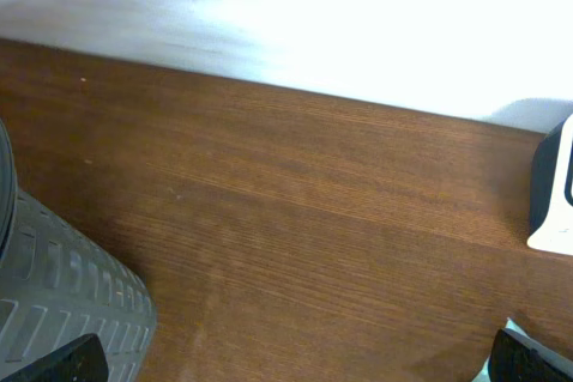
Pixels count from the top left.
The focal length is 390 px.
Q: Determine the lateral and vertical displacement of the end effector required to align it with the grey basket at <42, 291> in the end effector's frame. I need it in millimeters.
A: left: 134 mm, down: 51 mm
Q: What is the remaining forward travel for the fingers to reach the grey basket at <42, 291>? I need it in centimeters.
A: ~9.2 cm
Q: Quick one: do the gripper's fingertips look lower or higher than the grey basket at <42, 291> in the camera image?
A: lower
